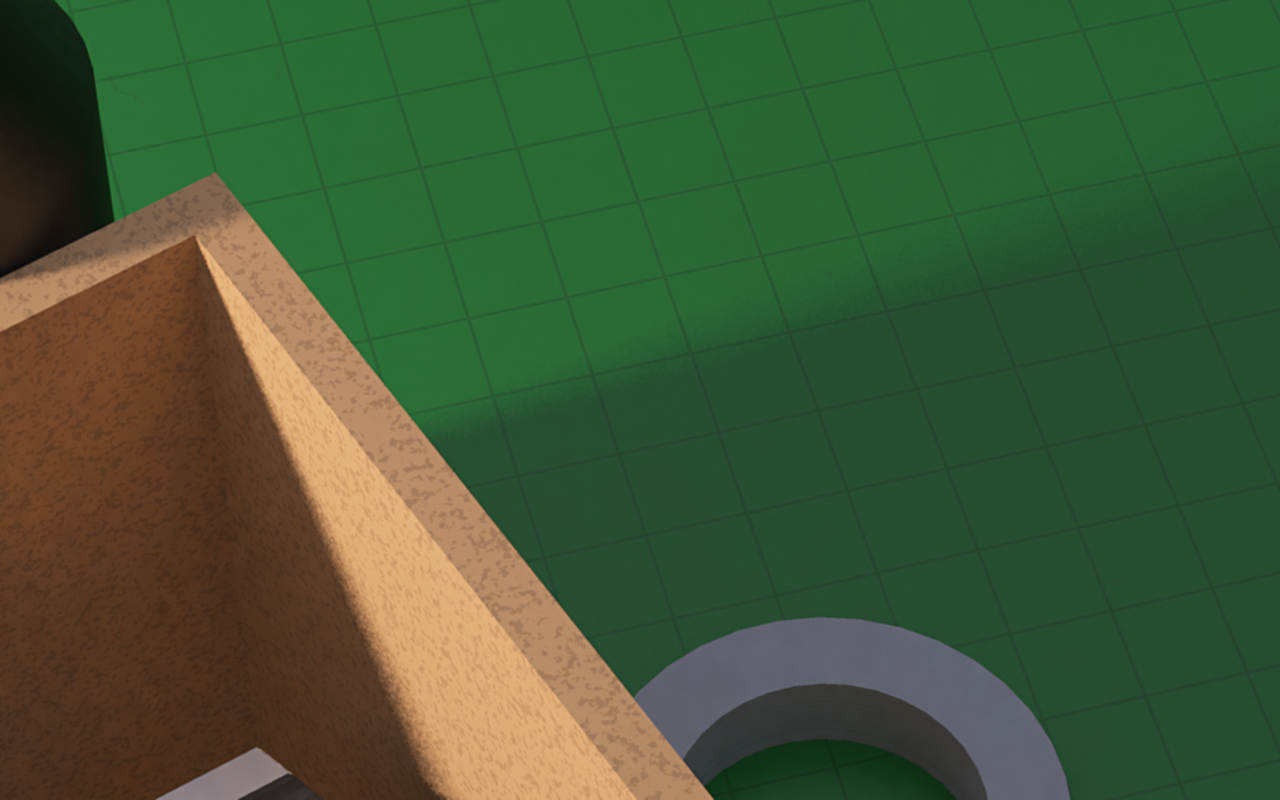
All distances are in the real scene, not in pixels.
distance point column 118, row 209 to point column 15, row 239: 30.0 cm
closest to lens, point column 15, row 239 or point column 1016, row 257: point column 15, row 239
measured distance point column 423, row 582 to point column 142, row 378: 9.1 cm
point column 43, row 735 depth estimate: 113.0 cm
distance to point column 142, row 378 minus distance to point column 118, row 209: -26.5 cm
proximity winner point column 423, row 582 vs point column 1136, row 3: point column 423, row 582
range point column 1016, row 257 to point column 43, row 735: 31.6 cm
